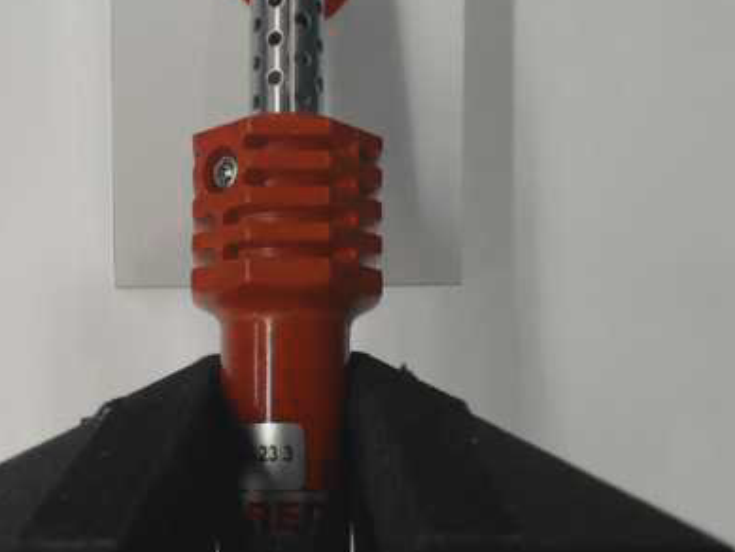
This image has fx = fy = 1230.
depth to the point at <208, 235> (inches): 6.0
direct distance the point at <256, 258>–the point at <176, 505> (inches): 1.8
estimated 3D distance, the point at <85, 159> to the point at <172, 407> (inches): 3.5
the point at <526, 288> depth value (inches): 8.5
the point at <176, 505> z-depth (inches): 4.2
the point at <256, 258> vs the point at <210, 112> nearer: point at <256, 258>
